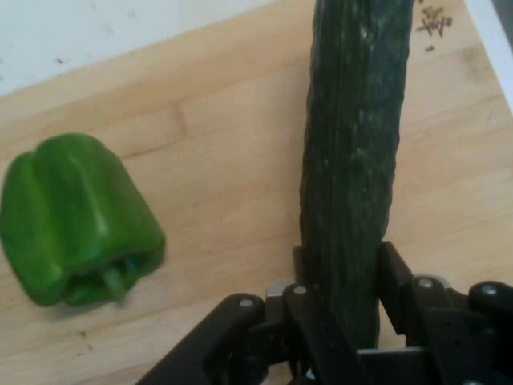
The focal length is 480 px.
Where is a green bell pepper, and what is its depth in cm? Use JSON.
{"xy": [76, 220], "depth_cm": 22.9}
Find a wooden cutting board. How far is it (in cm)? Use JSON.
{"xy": [224, 160], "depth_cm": 28.5}
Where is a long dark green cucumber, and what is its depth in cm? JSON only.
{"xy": [353, 144], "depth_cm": 16.5}
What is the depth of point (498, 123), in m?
0.262
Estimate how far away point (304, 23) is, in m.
0.293
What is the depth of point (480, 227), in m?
0.253
